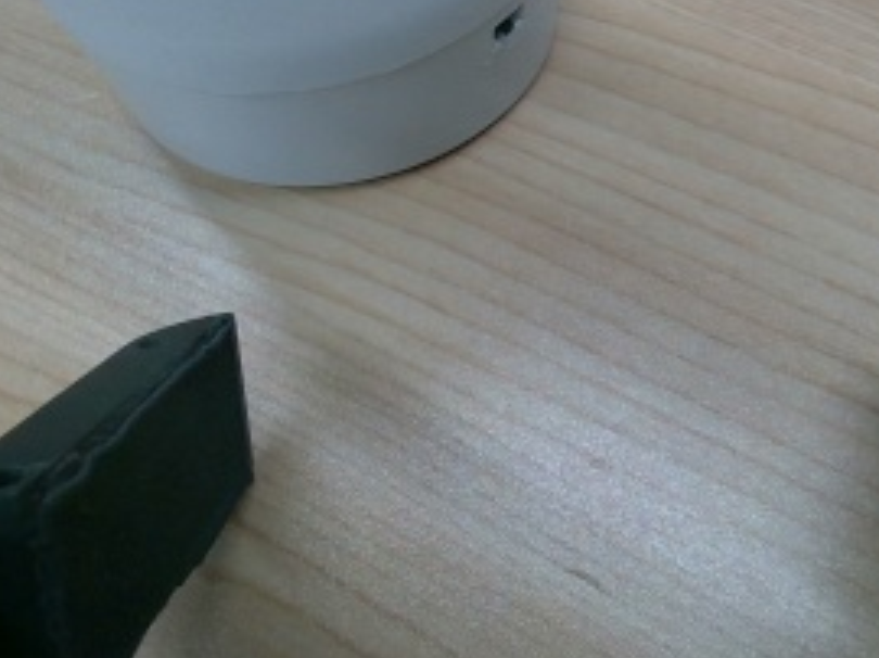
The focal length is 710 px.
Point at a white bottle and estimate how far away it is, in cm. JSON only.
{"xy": [314, 37], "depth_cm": 8.7}
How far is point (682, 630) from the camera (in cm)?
8.6
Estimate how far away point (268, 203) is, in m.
0.115
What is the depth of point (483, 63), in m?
0.107
